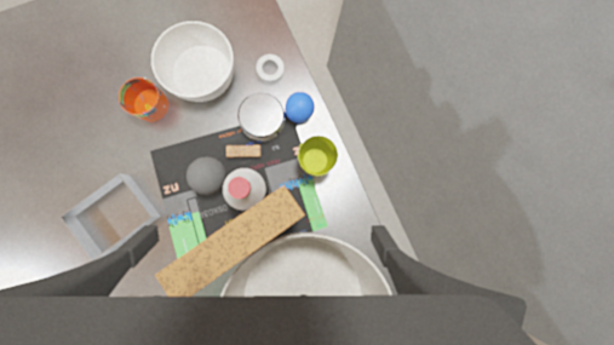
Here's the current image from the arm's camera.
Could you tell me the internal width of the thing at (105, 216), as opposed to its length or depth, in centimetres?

9.2 cm

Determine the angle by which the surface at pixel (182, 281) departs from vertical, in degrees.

90 degrees

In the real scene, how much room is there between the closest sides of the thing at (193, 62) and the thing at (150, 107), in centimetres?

1.1 cm

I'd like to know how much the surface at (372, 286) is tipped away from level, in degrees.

81 degrees

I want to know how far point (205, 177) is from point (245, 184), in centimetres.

11.6 cm

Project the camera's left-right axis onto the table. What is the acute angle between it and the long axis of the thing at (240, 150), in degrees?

2 degrees

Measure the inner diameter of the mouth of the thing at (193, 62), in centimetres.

13.3 cm

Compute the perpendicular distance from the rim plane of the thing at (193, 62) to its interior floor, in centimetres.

5.3 cm

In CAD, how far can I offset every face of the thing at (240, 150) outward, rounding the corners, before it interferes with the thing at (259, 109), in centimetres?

1.1 cm

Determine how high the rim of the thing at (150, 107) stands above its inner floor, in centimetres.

4.5 cm

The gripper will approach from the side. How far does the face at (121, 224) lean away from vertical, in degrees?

90 degrees

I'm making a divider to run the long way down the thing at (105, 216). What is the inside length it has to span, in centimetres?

11.4 cm

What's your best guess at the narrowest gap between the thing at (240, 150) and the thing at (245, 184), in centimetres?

3.4 cm

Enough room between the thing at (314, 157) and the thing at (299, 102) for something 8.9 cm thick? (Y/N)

N

